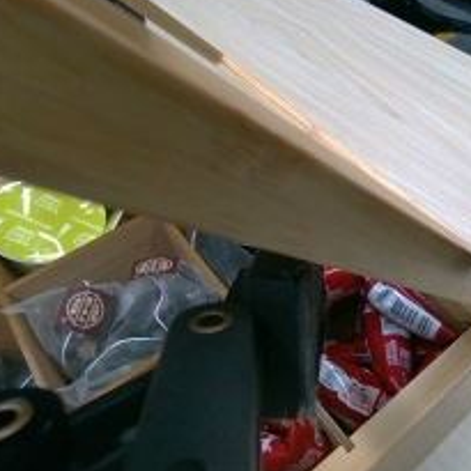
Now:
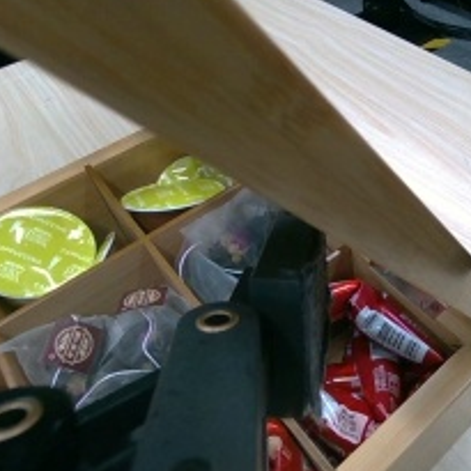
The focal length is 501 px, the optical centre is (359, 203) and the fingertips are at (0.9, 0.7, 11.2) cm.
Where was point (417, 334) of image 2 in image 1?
[429, 310]
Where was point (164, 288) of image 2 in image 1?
[175, 257]
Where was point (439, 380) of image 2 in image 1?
[452, 356]
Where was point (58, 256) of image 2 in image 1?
[68, 223]
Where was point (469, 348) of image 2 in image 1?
out of view
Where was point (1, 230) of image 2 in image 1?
[12, 196]
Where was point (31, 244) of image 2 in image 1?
[41, 211]
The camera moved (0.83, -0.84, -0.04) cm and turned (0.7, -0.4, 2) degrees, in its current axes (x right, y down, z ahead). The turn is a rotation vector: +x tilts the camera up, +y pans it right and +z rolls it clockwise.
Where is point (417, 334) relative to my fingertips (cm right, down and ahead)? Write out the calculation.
Match in image 1: (429, 310)
Lens distortion: small
With the camera's turn undone = (429, 310) rotated by (-0.7, 0.4, -2) degrees = (437, 314)
Shift in x = 437 − 417 = 20 px
Pixels from centre = 437 − 359 = 78 px
Depth = (focal length × move right − pixels from centre × move ahead) ÷ shift = (501 × 0.83 − 78 × (-0.04)) ÷ 20 = (415.83 − (-3.12)) ÷ 20 = 418.95 ÷ 20 = 20.9 cm
Right of the camera = (x − centre x) × depth ÷ focal length = (417 − 359) × 20.9 ÷ 501 = 2.4 cm
Down from the camera = (y − centre y) × depth ÷ focal length = (334 − 203) × 20.9 ÷ 501 = 5.5 cm
From the fingertips = (right, down, depth) − fingertips = (2.4, 5.5, 20.9) − (0.9, 0.7, 11.2) = (1.5, 4.8, 9.7) cm
Between the fingers? no
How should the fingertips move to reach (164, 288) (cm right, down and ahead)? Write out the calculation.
Match in image 1: (175, 257)
Lens distortion: small
With the camera's turn undone = (175, 257) rotated by (-0.7, 0.4, -2) degrees = (181, 269)
Shift in y = 269 − 288 = -19 px
Pixels from centre = 269 − 203 = 66 px
Depth = (focal length × move down − pixels from centre × move ahead) ÷ shift = (501 × (-0.84) − 66 × (-0.04)) ÷ (-19) = (-420.84 − (-2.64)) ÷ (-19) = -418.2 ÷ (-19) = 22.0 cm
Right of the camera = (x − centre x) × depth ÷ focal length = (164 − 359) × 22.0 ÷ 501 = -8.6 cm
Down from the camera = (y − centre y) × depth ÷ focal length = (288 − 203) × 22.0 ÷ 501 = 3.7 cm
From the fingertips = (right, down, depth) − fingertips = (-8.6, 3.7, 22.0) − (0.9, 0.7, 11.2) = (-9.5, 3.0, 10.8) cm
Between the fingers? no
